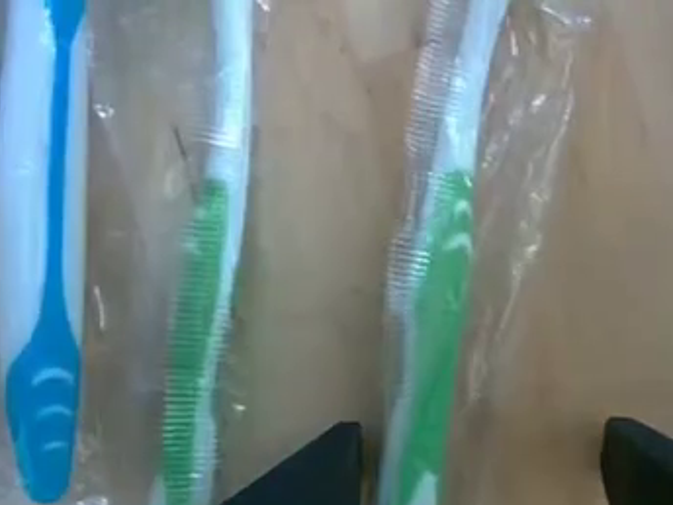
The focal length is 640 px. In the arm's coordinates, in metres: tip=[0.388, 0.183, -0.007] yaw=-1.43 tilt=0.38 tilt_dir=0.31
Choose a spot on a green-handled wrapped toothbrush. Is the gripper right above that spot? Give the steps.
Green-handled wrapped toothbrush: at (437, 370)
Spot straight below the gripper: (496, 453)
Gap right in the image ≈ -0.009 m
Gap up in the image ≈ 0.014 m
Image right, in the arm's axes = (cos(yaw), sin(yaw)) = (cos(-1.43), sin(-1.43)) = (0.140, -0.990)
Image up, in the arm's axes = (-sin(yaw), cos(yaw)) = (0.990, 0.140)
Move = gap right * image right + gap up * image up = -0.009 * (0.140, -0.990) + 0.014 * (0.990, 0.140) = (0.013, 0.011) m
Goal = tip + move = (0.388, 0.183) + (0.013, 0.011) = (0.401, 0.194) m
Distance to move = sqrt(0.013^2 + 0.011^2) = 0.017 m
Lined up (within 0.02 m)? 0.017 < 0.02, so yes
